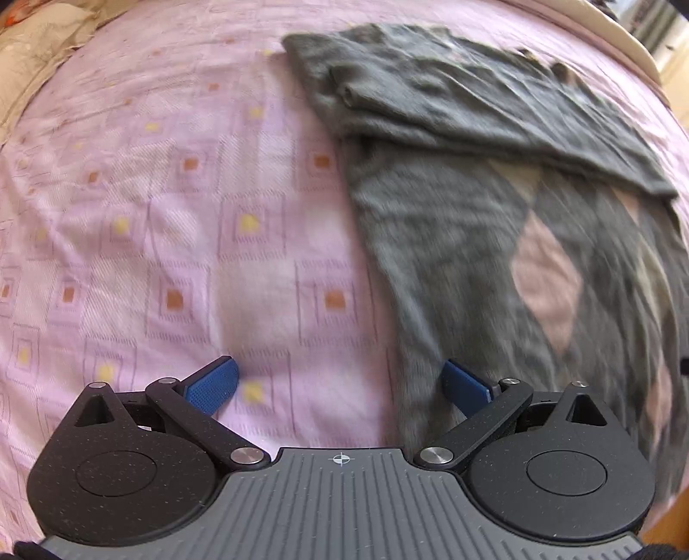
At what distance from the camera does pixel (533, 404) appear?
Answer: 8.1 centimeters.
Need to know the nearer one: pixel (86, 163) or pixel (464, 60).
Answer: Pixel (86, 163).
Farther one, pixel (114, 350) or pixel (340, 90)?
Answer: Pixel (340, 90).
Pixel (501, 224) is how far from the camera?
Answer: 16.7 centimeters.
